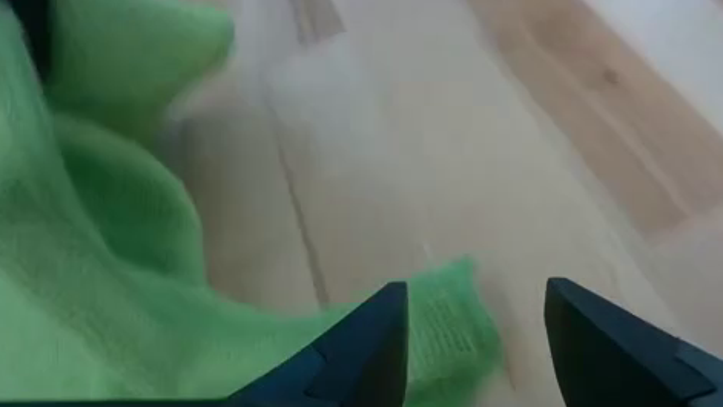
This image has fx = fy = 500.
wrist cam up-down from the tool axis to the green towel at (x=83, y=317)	8 mm down
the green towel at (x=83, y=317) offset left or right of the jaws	93 mm to the left
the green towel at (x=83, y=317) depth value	119 mm
